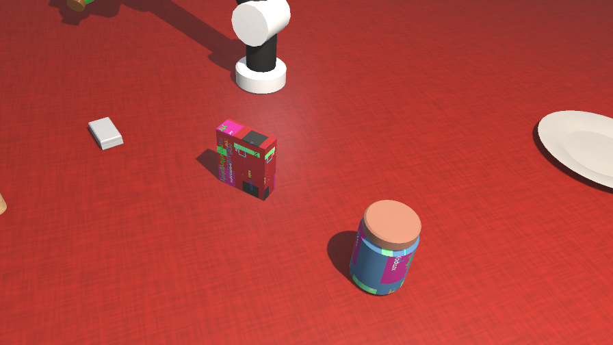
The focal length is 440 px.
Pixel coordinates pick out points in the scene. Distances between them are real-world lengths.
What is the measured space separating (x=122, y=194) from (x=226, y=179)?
136 mm

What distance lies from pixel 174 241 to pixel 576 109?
75.6 centimetres

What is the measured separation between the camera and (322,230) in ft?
1.843

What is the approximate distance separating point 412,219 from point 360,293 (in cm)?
10.7

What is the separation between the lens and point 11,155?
2.027 feet

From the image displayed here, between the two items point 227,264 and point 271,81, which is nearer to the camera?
point 227,264

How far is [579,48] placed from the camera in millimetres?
1034

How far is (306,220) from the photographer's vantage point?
0.572 m

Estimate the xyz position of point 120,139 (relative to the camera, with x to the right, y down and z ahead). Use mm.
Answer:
(-272, -48, 646)

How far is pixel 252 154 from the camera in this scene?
0.548 m

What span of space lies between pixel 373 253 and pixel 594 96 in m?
0.690

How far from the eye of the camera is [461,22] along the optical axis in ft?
3.587

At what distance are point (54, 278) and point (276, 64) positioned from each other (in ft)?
1.615

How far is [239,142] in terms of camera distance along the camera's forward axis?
0.546 m

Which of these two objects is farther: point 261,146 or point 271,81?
point 271,81

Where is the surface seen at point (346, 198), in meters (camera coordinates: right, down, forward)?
(0.055, 0.035, 0.608)

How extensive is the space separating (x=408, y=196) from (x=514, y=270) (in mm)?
161

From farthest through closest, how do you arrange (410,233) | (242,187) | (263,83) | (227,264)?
1. (263,83)
2. (242,187)
3. (227,264)
4. (410,233)

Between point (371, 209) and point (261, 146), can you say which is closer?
point (371, 209)

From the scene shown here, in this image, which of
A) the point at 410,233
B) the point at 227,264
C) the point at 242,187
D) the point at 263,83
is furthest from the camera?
the point at 263,83

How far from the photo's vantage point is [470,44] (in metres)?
1.006

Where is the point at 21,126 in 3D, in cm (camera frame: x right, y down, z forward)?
(-42.8, -6.9, 66.7)

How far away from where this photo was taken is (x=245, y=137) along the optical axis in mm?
545
